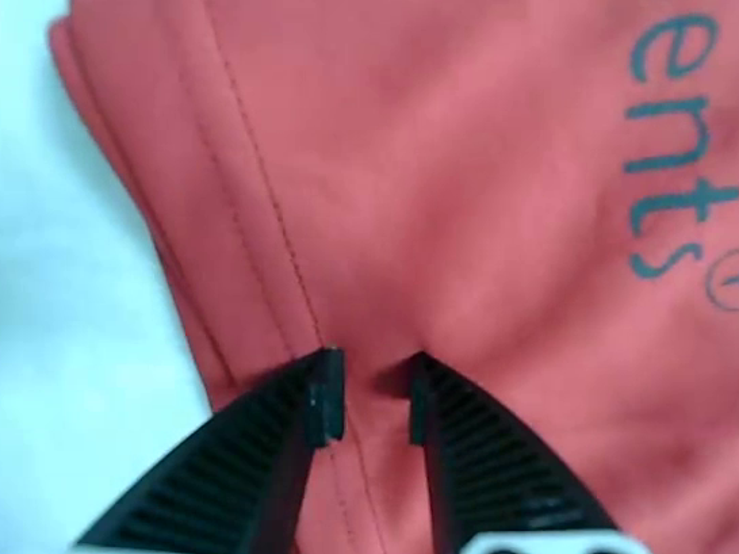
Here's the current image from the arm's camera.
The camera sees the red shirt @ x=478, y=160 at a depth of 0.12 meters.
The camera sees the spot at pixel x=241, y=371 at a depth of 0.13 meters.
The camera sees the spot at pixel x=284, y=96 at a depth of 0.11 meters.
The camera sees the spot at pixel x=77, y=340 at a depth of 0.11 meters.
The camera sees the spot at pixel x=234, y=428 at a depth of 0.10 meters.
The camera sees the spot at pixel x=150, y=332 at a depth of 0.11 meters.
